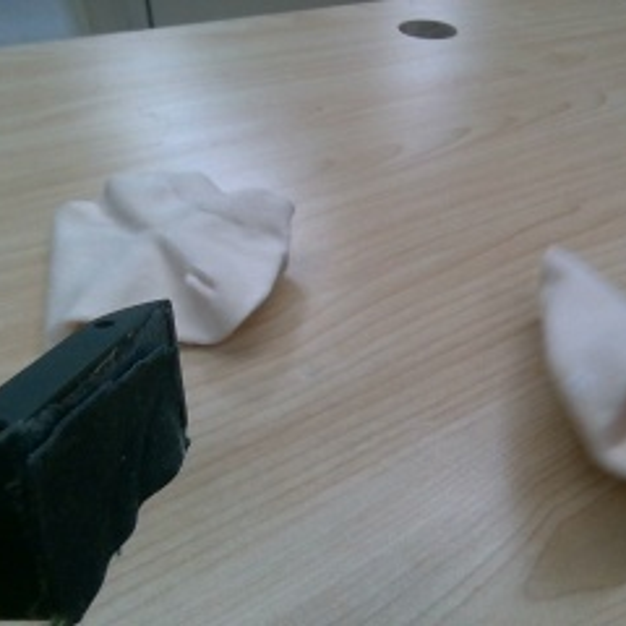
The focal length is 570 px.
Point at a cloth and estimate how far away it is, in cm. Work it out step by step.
Location: (173, 241)
Opposite edges: (53, 258), (285, 258)
Size in the image = 285 - 53 = 232 px
Actual size ≈ 8.9 cm
Distance from the camera = focal length × actual size / size in the image = 570 × 8.9 / 232 = 21.9 cm
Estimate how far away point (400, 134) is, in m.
0.331
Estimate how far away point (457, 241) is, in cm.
25.8
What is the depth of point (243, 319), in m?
0.213
